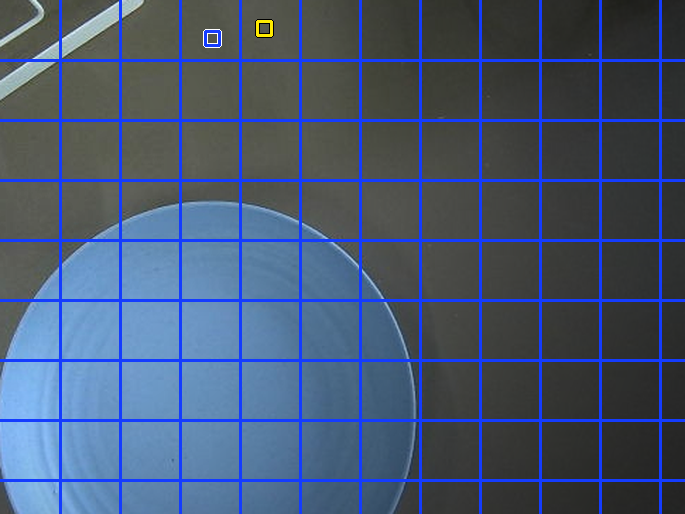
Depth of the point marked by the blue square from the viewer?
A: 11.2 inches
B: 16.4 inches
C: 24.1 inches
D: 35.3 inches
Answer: B
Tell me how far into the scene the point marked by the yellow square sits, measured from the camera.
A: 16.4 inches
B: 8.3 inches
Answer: A
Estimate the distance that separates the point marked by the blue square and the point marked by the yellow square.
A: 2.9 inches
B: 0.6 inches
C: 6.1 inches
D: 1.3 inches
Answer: D
